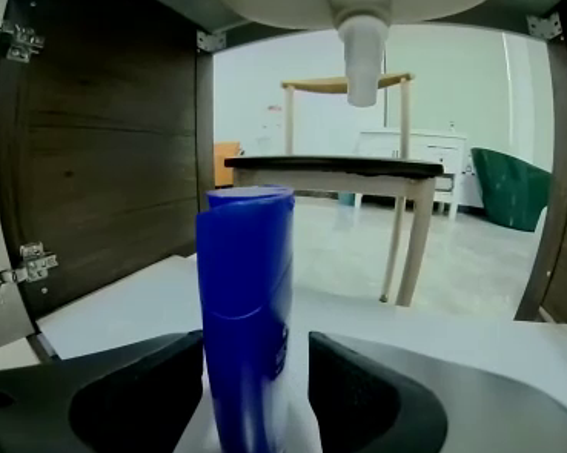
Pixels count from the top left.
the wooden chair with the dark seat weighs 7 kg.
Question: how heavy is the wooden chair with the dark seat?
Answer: it weighs 7 kg.

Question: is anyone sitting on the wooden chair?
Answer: no, the wooden chair is empty.

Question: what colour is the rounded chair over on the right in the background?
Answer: it's dark green.

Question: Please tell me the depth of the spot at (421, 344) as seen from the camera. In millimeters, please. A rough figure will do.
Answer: Approx. 227 millimeters

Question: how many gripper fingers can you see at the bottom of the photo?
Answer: two fingers

